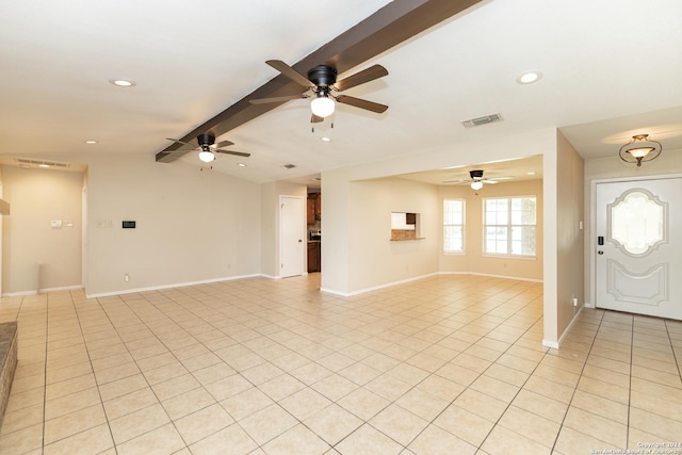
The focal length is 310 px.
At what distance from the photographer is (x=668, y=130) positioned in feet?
11.6

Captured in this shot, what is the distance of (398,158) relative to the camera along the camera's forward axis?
497cm

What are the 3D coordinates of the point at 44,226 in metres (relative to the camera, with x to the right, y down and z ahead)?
(-6.07, -0.02, 6.32)

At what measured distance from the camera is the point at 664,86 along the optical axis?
8.20ft

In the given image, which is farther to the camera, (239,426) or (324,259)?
(324,259)

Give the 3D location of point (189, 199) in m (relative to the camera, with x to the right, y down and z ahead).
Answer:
(-3.46, -0.63, 7.05)

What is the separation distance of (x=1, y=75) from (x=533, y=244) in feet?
29.4

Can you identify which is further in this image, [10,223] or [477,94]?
[10,223]

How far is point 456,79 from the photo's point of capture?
8.72ft

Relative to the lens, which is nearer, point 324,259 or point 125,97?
point 125,97

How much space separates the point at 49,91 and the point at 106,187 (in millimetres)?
3780

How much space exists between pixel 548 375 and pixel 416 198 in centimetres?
513

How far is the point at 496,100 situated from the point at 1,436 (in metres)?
4.68

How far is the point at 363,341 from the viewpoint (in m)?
3.72

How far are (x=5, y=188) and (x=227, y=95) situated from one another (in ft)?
19.5

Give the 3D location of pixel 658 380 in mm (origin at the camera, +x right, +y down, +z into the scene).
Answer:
(2855, 1382, 2783)

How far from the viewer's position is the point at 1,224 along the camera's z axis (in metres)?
5.85

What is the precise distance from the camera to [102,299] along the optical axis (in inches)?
226

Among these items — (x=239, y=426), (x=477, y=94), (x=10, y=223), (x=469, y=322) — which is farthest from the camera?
(x=10, y=223)

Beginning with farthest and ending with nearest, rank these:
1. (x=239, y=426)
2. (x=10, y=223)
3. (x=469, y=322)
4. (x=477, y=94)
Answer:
1. (x=10, y=223)
2. (x=469, y=322)
3. (x=477, y=94)
4. (x=239, y=426)

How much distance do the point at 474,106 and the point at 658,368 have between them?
3.14m

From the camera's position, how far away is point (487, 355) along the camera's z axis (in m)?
3.33

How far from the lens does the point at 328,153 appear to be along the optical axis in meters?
5.23
